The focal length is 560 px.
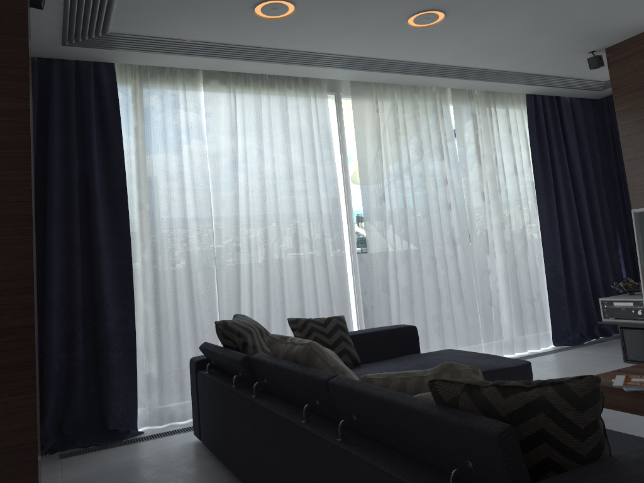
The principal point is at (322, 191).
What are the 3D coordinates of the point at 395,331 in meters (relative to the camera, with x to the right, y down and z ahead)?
(0.52, 1.00, 3.98)

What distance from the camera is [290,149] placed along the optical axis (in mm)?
4531

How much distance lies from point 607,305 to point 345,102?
2839 millimetres

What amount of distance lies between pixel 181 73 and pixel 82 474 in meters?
2.74

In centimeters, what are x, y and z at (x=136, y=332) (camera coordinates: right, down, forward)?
(-128, 97, 384)

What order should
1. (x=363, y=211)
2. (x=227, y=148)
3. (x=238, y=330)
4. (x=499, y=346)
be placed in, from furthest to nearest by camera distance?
(x=499, y=346)
(x=363, y=211)
(x=227, y=148)
(x=238, y=330)

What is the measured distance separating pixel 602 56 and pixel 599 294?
2501 mm

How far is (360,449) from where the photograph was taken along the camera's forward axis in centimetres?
164

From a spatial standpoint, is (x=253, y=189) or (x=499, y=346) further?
(x=499, y=346)

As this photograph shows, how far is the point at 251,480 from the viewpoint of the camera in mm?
2446

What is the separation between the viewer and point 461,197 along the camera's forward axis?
5202 mm

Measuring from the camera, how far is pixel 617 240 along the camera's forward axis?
19.9 ft

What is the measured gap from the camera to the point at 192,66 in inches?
164

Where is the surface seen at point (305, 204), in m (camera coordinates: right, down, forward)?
(-0.13, 0.10, 4.54)

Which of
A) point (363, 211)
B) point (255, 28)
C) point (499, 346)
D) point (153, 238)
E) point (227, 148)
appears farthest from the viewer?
point (499, 346)

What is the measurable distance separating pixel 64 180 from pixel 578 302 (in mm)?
4870

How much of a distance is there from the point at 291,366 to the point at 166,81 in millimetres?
2750

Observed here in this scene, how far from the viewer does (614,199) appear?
6.10 m

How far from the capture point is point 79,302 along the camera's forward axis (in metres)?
3.63

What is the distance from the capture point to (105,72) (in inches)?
156

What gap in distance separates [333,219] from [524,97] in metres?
2.59

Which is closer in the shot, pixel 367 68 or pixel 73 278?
pixel 73 278

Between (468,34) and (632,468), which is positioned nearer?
(632,468)
